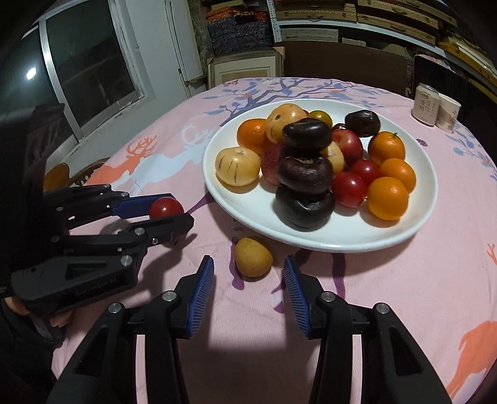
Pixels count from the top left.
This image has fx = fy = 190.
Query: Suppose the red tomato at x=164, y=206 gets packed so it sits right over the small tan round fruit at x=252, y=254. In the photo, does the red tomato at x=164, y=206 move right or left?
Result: Right.
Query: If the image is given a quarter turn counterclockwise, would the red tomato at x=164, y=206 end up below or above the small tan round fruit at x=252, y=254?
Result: Below.
